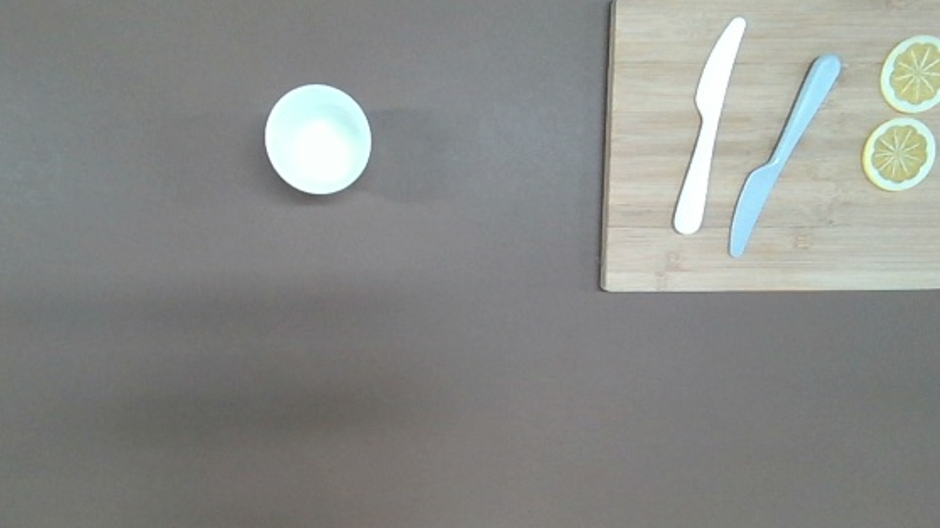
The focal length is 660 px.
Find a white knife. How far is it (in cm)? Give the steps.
Pixel: (711, 93)
Endpoints: (682, 233), (729, 22)
Size in pixels = √((729 - 682)² + (233 - 22)²) = 216 px
Physical size ≈ 17.0 cm
Distance from the camera = focal length · physical size / size in pixels = 660 · 17.0 / 216 = 51.9 cm
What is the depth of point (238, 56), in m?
0.533
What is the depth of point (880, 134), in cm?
53.8
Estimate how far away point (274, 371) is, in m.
0.583
